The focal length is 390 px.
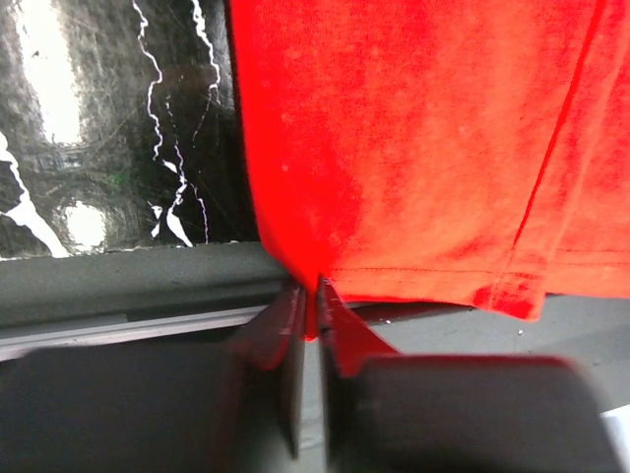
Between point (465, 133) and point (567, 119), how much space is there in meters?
0.04

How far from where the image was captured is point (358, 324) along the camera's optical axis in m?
0.10

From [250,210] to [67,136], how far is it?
0.170ft

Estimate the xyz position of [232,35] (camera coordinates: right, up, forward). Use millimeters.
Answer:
(-21, 52, 97)

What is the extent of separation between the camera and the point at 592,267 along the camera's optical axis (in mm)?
170

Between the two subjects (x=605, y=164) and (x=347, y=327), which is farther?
(x=605, y=164)

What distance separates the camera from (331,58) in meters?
0.11

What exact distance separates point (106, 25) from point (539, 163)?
0.14 metres

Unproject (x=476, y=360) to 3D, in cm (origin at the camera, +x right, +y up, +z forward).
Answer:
(1.4, -1.1, 3.4)

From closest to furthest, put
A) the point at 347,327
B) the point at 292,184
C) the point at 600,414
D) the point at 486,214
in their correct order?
the point at 600,414 → the point at 347,327 → the point at 292,184 → the point at 486,214

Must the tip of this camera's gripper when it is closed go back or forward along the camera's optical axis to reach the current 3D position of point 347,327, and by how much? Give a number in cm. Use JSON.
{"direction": "back", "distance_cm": 5.3}

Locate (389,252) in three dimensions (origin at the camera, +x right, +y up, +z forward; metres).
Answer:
(0.027, -0.005, 0.144)

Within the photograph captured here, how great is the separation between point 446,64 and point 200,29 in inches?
2.84

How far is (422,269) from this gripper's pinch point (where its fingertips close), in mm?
45

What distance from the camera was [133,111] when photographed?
0.319 feet

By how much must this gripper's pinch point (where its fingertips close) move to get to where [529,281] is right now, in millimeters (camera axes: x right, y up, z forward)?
(93, 2, 15)

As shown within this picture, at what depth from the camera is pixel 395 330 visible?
16.8 centimetres

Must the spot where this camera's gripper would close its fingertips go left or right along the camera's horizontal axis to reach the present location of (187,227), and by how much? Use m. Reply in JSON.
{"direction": "left", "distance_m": 0.037}

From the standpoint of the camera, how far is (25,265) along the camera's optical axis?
11.0 cm

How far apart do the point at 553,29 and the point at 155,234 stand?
14.0cm

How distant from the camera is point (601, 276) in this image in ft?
0.57

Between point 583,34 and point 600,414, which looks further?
point 583,34

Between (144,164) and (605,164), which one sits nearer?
(144,164)

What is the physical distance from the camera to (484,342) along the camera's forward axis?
194 mm

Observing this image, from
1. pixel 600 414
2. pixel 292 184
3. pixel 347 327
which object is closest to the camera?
pixel 600 414

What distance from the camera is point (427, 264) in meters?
0.15

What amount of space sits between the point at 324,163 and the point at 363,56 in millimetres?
33
